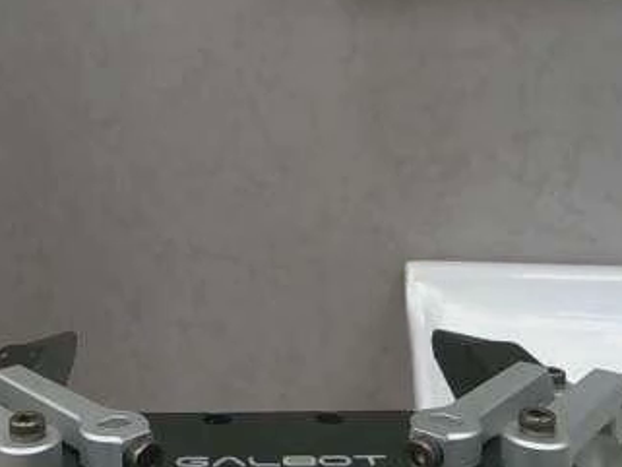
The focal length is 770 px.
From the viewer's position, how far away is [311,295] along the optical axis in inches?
9.02

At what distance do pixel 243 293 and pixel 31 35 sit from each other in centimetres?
9.9

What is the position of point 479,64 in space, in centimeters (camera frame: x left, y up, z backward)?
(-4.5, 4.6, -20.8)

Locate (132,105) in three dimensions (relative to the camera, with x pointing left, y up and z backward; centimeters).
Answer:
(5.2, 3.7, -21.6)

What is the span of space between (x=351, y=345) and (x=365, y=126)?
0.216 ft

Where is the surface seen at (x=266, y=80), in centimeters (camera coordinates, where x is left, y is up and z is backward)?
(1.3, 4.3, -21.2)

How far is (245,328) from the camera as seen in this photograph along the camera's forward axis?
23.3 centimetres

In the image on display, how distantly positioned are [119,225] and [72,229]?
15 mm

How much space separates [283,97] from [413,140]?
38 mm

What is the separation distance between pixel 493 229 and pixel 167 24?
108 mm

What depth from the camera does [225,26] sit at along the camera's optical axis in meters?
0.209

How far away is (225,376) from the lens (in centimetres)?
23.9

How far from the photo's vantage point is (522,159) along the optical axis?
214 mm

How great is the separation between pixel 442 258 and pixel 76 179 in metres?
0.110

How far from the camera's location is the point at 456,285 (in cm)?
21.4

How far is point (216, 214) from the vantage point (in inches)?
8.81

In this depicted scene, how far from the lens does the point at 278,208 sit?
0.222m

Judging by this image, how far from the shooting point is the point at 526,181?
215 millimetres
